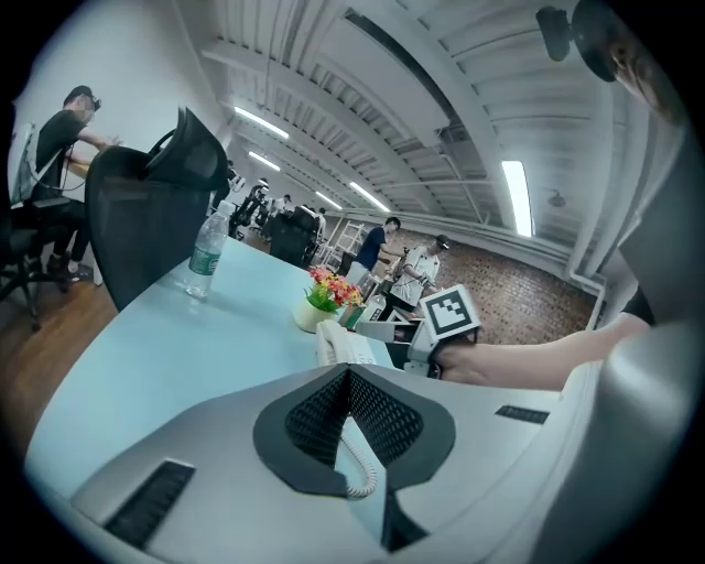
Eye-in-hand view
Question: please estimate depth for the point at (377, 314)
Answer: 64 centimetres

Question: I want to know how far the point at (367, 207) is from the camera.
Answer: 502 centimetres

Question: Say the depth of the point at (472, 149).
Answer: 144 centimetres

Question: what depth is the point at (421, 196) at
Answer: 296 centimetres

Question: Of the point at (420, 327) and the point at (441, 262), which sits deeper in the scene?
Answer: The point at (441, 262)

